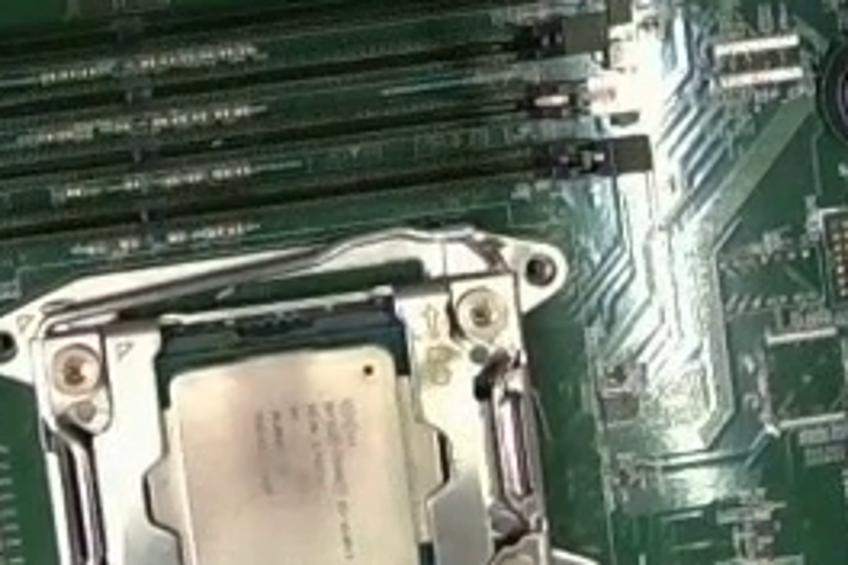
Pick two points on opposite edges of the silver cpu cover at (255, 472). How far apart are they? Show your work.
Physical size ≈ 8.3 cm
Edge pixels: (53, 500), (537, 435)
Apparent size = √((537 - 53)² + (500 - 435)²) = 488 px
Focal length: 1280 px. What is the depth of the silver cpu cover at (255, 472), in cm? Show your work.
Depth = focal length × physical size / apparent size = 1280 × 8.3 / 488 = 21.8 cm
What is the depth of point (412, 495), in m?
0.21
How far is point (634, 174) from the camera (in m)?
0.22
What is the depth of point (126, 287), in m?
0.22
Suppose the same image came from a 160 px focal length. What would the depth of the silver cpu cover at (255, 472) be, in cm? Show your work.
Depth = focal length × physical size / apparent size = 160 × 8.3 / 488 = 2.7 cm
